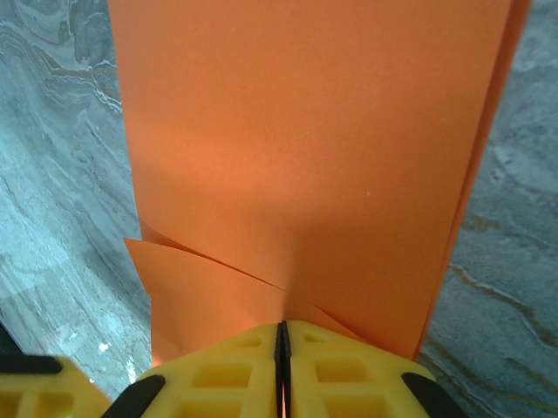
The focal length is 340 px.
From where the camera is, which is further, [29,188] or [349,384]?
[29,188]

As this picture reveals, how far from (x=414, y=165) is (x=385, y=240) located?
17mm

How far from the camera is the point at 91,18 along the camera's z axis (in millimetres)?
110

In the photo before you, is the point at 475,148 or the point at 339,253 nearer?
the point at 475,148

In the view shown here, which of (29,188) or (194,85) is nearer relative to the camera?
(194,85)

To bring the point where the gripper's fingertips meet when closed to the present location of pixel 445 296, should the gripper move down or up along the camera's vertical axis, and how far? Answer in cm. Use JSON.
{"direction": "up", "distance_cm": 1.9}

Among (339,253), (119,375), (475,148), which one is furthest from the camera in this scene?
(119,375)

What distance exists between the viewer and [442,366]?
0.070 m

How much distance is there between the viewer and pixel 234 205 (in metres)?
0.092

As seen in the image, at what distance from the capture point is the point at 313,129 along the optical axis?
0.234ft

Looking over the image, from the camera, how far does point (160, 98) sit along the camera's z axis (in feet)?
0.320

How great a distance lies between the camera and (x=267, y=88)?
7.5 centimetres

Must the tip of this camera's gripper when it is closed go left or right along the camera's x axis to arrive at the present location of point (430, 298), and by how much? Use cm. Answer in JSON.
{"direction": "right", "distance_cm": 2.9}

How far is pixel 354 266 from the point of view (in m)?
0.075

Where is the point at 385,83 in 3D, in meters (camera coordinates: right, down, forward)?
(0.019, -0.022, 0.060)

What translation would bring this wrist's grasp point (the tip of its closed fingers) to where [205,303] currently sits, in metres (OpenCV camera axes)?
(-0.026, -0.004, 0.020)

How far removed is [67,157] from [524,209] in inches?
6.49

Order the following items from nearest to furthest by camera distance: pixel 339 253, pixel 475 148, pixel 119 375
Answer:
pixel 475 148 < pixel 339 253 < pixel 119 375

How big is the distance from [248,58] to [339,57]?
0.074ft

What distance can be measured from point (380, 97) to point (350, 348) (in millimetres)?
52

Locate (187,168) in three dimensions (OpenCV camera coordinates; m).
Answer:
(-0.027, -0.012, 0.099)

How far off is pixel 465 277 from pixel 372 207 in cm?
2.1

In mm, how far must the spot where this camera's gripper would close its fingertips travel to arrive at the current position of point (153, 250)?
60

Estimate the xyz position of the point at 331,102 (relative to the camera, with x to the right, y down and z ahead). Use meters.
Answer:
(0.010, -0.021, 0.067)

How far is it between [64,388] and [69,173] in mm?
91

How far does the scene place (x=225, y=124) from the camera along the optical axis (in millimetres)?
86

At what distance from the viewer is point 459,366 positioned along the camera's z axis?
0.068 metres
